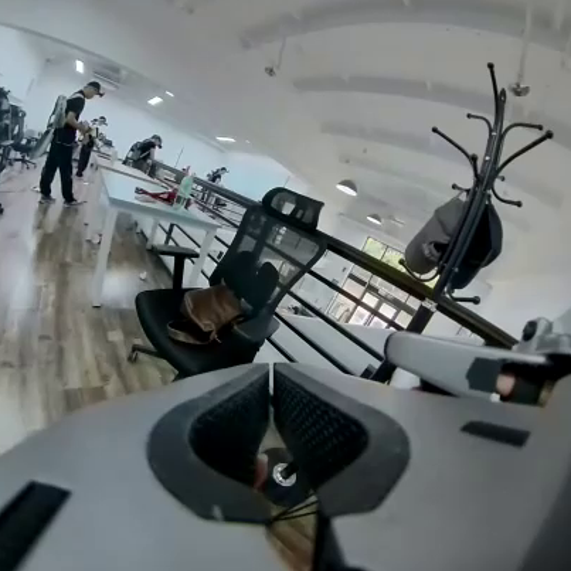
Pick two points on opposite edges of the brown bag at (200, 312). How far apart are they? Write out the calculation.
True size: about 20.9 cm
Opposite edges: (184, 295), (218, 332)
Size in pixels = sqrt((218 - 184)^2 + (332 - 295)^2) = 50 px
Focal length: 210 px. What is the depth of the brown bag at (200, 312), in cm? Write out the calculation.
Distance from the camera = focal length * true size / size in pixels = 210 * 20.9 / 50 = 87.8 cm
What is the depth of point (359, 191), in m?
4.942
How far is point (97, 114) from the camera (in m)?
3.136
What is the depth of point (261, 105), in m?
3.755
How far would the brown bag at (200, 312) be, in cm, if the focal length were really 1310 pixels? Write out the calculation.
Distance from the camera = focal length * true size / size in pixels = 1310 * 20.9 / 50 = 547.6 cm
